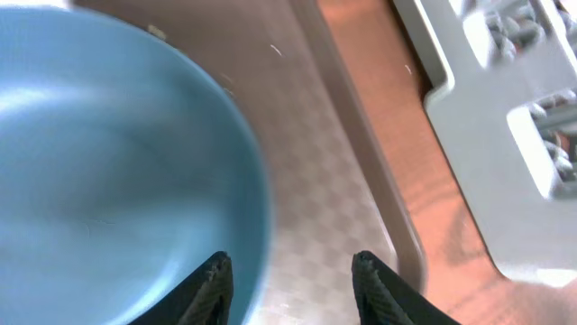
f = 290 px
the light-blue bowl @ (135,190) forward offset from the jaw tips along the approach axis = 3.0 inches
the brown serving tray @ (257,41) lateral offset from jaws = Left 1.0 inches
lateral gap from the jaws to the light-blue bowl @ (135,190) = Left 3.5 inches
the brown serving tray @ (257,41) approach depth from fingertips = 6.3 inches
Own-frame vertical TCP shift toward the brown serving tray @ (257,41) = Up
